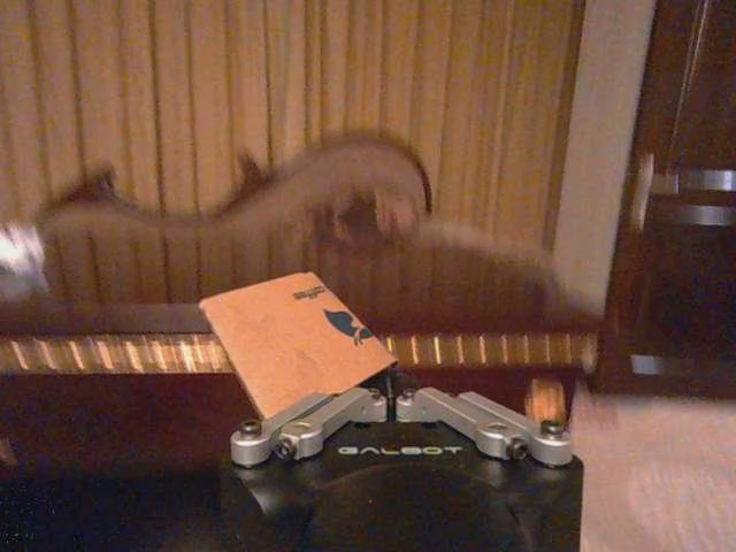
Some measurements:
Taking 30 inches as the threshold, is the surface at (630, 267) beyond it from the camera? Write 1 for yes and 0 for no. 1
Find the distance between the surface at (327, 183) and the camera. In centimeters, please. It's 194.6 centimeters away.
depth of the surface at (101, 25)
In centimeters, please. It's 217.2 centimeters away.
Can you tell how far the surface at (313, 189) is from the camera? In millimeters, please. Roughly 1946 millimeters.
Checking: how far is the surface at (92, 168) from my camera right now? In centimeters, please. Depth: 232.0 centimeters.
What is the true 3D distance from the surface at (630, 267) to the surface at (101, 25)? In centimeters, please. It's about 262.9 centimeters.
